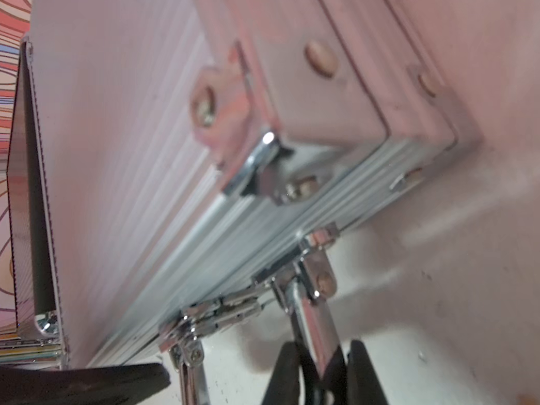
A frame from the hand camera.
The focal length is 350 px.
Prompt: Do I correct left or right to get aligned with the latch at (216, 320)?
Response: left

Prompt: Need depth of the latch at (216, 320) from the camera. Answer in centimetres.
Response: 12.4

